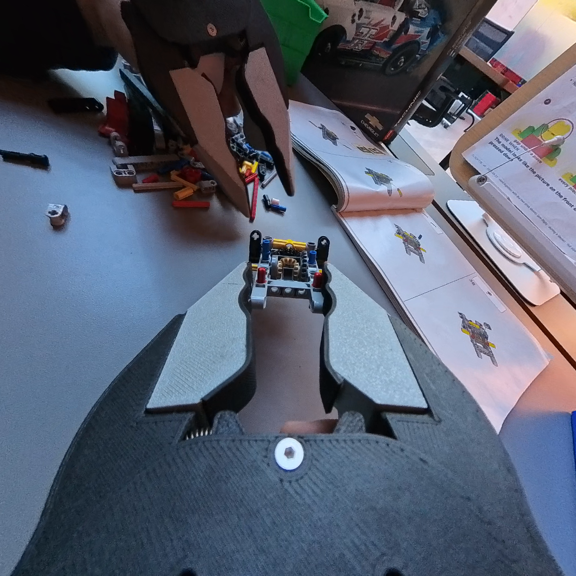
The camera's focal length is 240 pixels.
The point at (232, 251) lies at roughly 20.6 cm from the camera.
The scene depth at the point at (260, 5) is 16.6 cm.
Of the two, the point at (257, 84) and the point at (196, 16), the one nearest the camera is the point at (196, 16).
The point at (223, 569) has a depth from the camera of 3.7 cm.
From where the picture was taken, the point at (423, 170) is about 49.5 cm away.
The distance from the camera to the point at (519, 450) is 21.6 cm.
